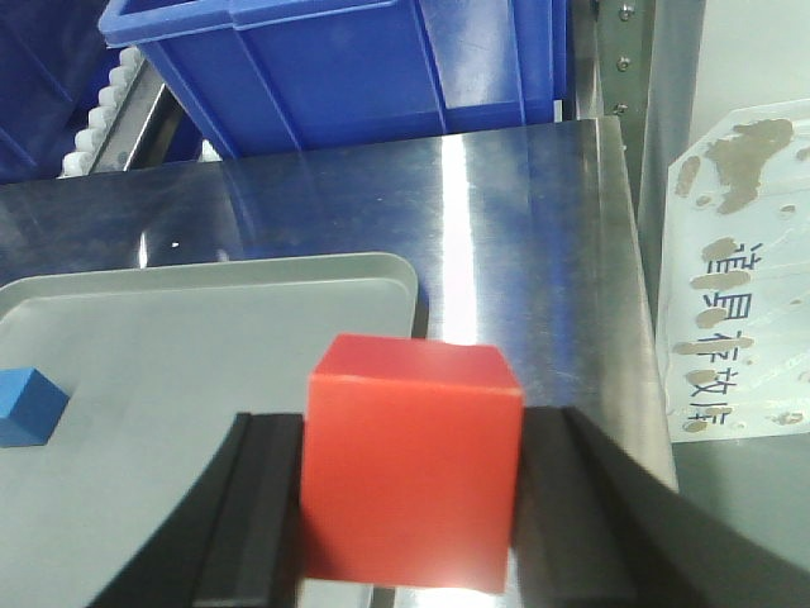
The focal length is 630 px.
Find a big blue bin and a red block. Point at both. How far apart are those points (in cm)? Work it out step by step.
Big blue bin: pixel (271, 75), depth ~ 50.6 cm
Red block: pixel (411, 431), depth ~ 9.7 cm
Offset in the image plane ~ 21.9 cm
Depth offset = 50.6 - 9.7 = 40.9 cm
Distance = sqrt(offset in the image plane**2 + depth offset**2) = sqrt(21.9**2 + 40.9**2) = 46.4 cm
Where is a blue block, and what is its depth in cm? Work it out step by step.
Pixel: (32, 402)
Edge pixels: (34, 369), (34, 445)
Size in the image = 445 - 369 = 76 px
True size ~ 4.6 cm
Depth = focal length * true size / size in the image = 630 * 4.6 / 76 = 38.1 cm
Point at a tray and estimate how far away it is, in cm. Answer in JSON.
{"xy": [158, 354], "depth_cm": 41.8}
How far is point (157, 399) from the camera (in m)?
0.39
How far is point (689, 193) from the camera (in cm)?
76.3
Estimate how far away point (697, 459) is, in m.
1.12
